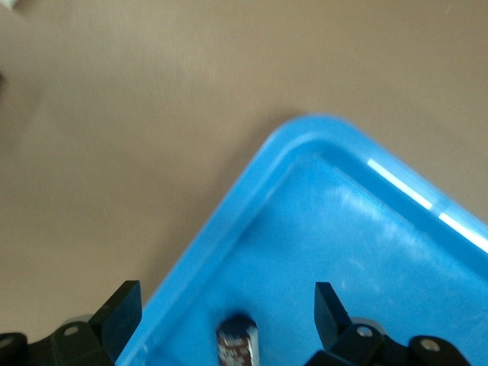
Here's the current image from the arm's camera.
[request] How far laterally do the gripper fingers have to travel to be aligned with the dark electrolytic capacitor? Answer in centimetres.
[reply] Right: 0.5 centimeters
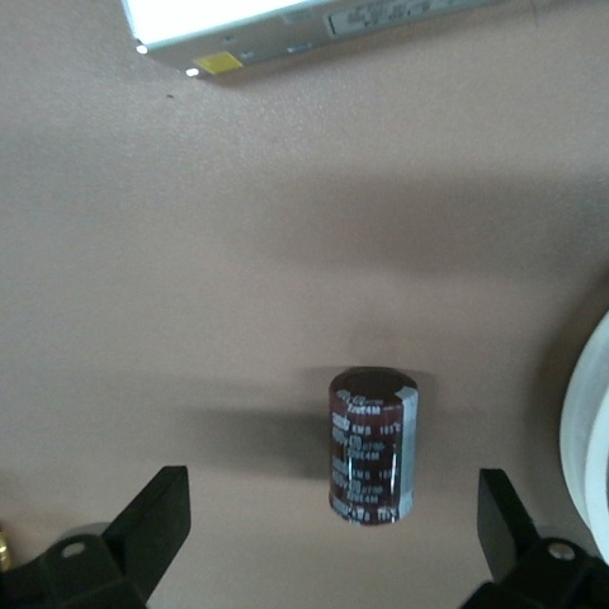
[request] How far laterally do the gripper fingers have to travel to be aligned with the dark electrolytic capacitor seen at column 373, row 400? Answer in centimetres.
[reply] Right: 1.3 centimeters
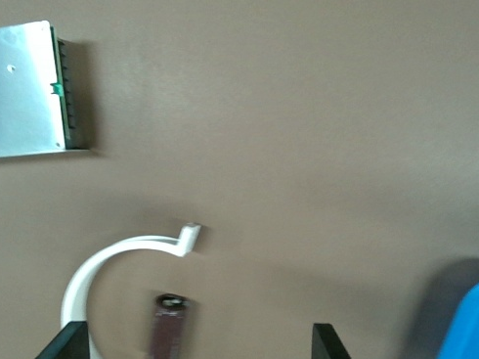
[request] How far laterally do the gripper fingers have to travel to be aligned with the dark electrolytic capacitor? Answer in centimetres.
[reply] Left: 3.3 centimeters
